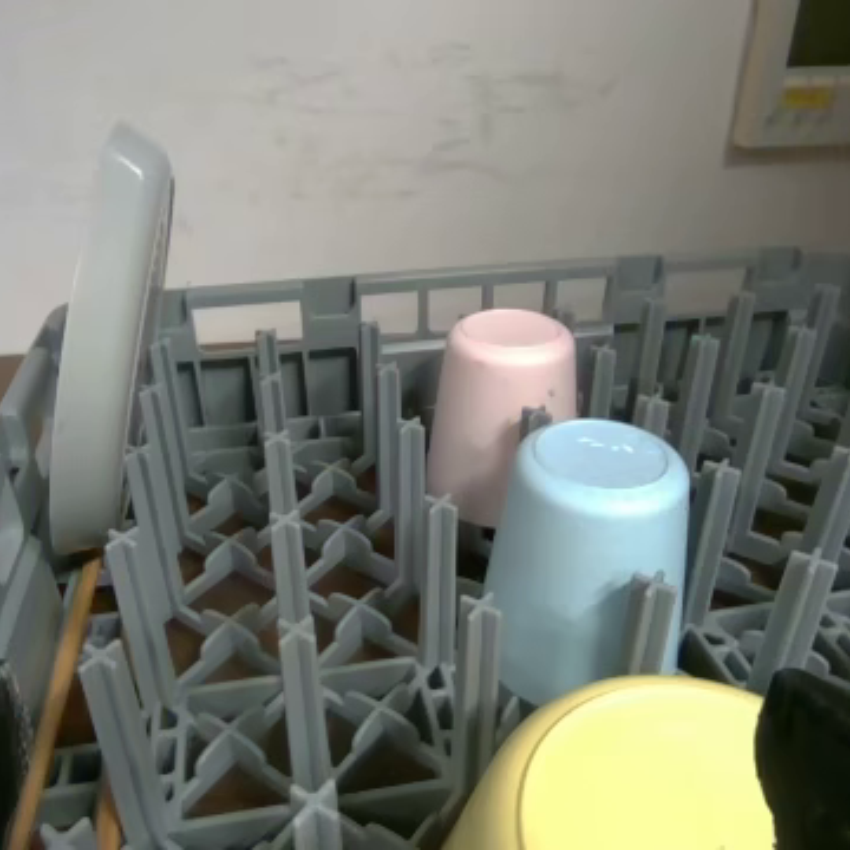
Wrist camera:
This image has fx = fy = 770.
Which direction, left or right, aligns the end effector with the pink cup at (513,350)? Answer in a sentence.
For the pink cup at (513,350), it's right.
Q: fingertip offset to the yellow bowl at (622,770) in gripper frame in centimeters? Answer in a sentence.
The fingertips need to go 5.3 cm right, 7.3 cm down and 5.3 cm forward.
Horizontally speaking, is the light-blue cup at (596,497) right of the tool tip?
Yep.
